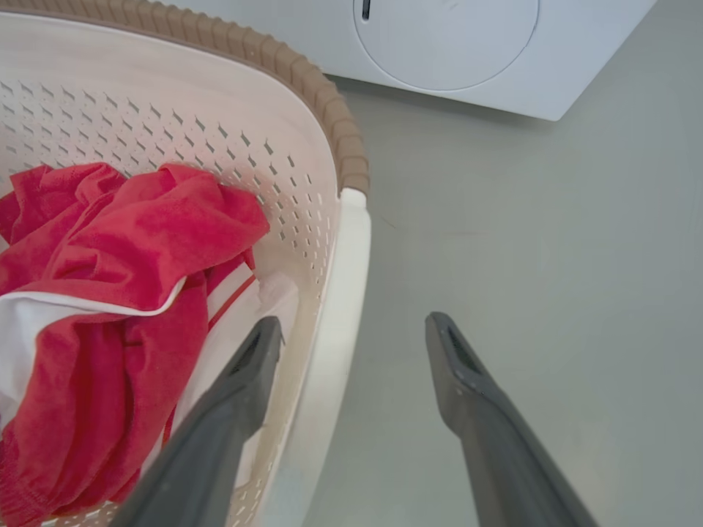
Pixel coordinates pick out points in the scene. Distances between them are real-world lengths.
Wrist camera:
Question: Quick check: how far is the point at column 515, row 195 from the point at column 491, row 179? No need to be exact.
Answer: 0.02 m

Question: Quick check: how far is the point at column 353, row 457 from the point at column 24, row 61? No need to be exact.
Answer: 0.27 m

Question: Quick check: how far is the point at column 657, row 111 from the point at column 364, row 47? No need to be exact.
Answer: 0.27 m

